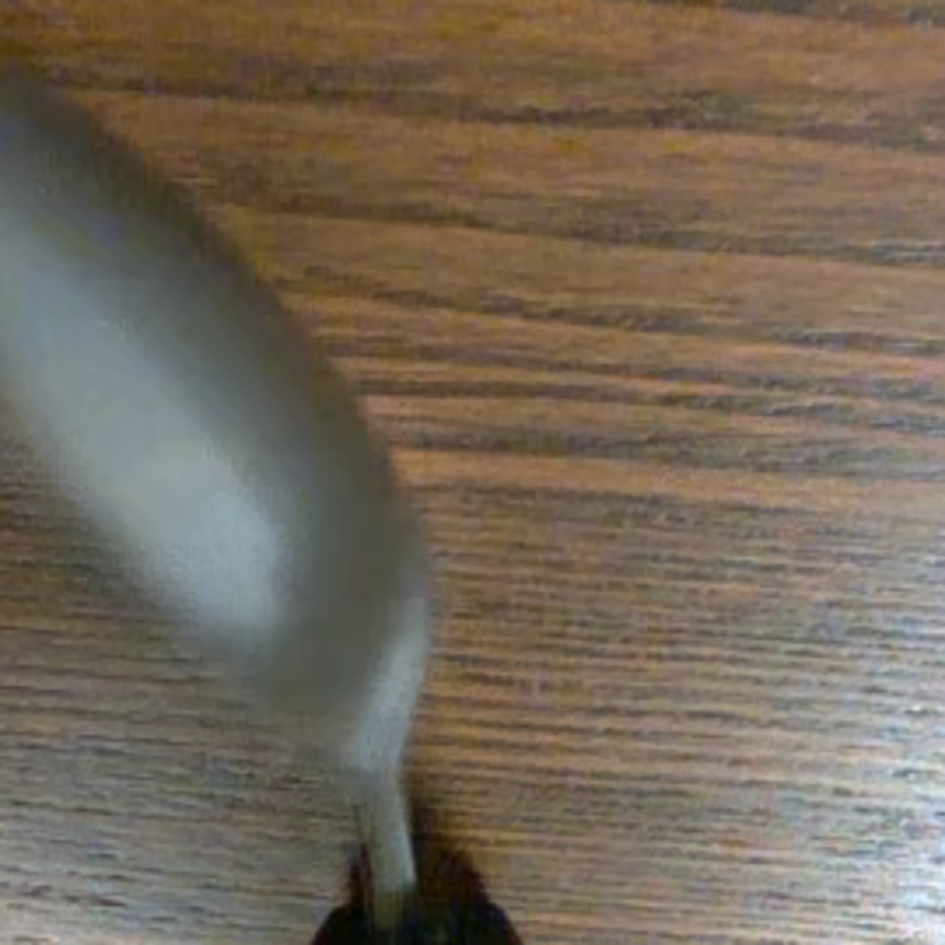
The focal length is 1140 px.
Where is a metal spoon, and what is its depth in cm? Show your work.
Pixel: (180, 414)
Edge pixels: (111, 551), (338, 381)
Size in the image = sqrt((338 - 111)^2 + (551 - 381)^2) = 284 px
Real size ≈ 2.1 cm
Depth = focal length * real size / size in the image = 1140 * 2.1 / 284 = 8.4 cm
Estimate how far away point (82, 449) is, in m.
0.079
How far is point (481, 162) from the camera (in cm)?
7.2
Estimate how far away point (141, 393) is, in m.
0.077
